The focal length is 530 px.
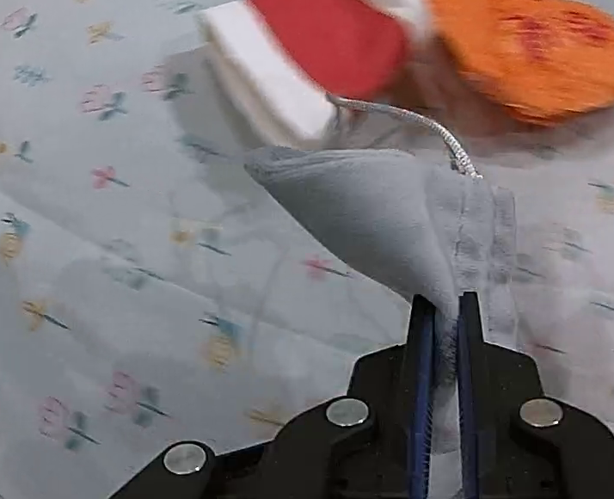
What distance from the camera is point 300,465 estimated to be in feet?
0.237

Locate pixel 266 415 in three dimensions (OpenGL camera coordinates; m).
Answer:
(-0.017, -0.061, -0.191)

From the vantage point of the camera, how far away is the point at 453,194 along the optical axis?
4.87 inches

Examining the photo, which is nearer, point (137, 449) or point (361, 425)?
point (361, 425)

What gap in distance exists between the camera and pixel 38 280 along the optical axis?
7.79 inches

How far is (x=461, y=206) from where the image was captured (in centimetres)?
12.4

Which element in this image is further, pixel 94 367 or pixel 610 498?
pixel 94 367

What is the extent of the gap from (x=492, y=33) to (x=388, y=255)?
0.180 m

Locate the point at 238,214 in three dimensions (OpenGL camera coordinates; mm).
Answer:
(-28, 14, -216)

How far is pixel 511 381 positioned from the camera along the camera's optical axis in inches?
3.41

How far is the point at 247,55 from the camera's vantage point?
205mm

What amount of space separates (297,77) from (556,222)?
0.447 ft

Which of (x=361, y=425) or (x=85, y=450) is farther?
(x=85, y=450)

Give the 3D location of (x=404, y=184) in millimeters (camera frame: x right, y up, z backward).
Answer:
(22, 15, -117)

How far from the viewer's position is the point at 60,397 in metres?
0.184

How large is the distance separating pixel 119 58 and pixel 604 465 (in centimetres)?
24.9

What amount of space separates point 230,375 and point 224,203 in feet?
0.226

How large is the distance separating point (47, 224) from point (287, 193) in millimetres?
127

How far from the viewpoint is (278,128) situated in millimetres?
203

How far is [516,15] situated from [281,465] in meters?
0.260

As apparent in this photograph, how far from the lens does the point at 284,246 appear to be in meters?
0.214

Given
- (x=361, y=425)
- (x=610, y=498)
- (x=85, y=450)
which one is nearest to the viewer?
(x=610, y=498)

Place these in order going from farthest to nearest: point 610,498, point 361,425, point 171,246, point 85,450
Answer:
1. point 171,246
2. point 85,450
3. point 361,425
4. point 610,498
